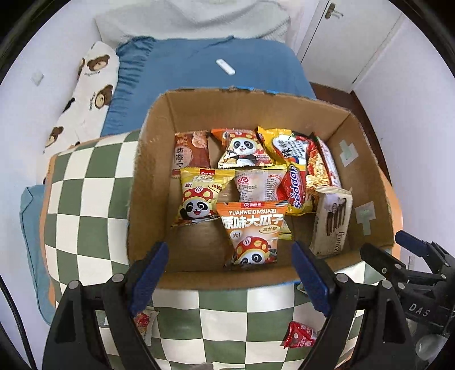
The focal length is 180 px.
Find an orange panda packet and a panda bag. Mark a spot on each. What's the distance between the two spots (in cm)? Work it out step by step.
Orange panda packet: at (252, 224), depth ~ 19.7 cm
Panda bag: at (202, 185), depth ~ 23.3 cm
Difference in the image plane ~ 7.6 cm
Depth difference = 23.3 - 19.7 = 3.6 cm
Distance = sqrt(difference in the image plane**2 + depth difference**2) = sqrt(7.6**2 + 3.6**2) = 8.4 cm
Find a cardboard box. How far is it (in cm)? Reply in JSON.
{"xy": [199, 249], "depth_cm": 24.2}
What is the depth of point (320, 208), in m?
0.22
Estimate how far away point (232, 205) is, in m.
0.20
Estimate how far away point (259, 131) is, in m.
0.29
